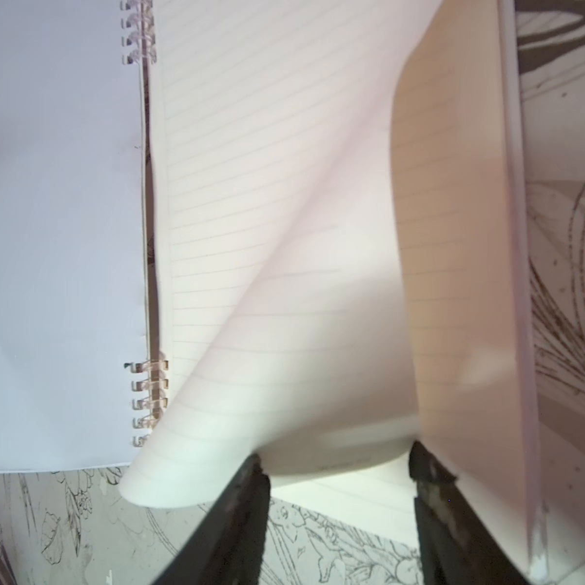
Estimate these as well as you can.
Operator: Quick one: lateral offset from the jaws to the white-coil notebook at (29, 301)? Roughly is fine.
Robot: 17 centimeters left
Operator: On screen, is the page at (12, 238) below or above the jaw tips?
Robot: above
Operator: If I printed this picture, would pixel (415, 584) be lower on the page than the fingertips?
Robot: yes
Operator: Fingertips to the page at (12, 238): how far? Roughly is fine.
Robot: 21 centimeters
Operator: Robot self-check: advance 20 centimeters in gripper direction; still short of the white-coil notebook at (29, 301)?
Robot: no
